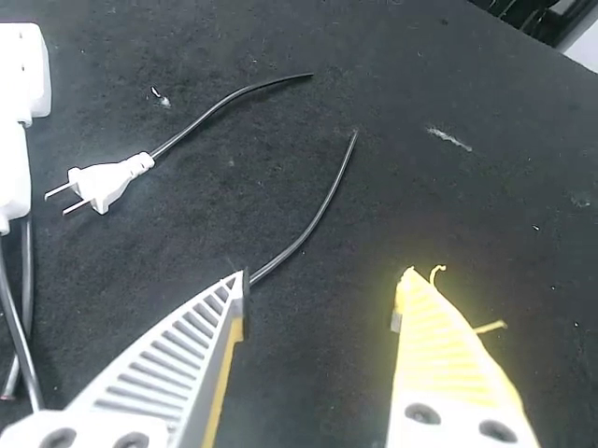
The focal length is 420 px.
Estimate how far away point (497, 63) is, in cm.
35.2
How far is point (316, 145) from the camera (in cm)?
26.3
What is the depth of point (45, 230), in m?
0.198
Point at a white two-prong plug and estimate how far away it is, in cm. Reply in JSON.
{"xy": [98, 184], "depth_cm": 20.4}
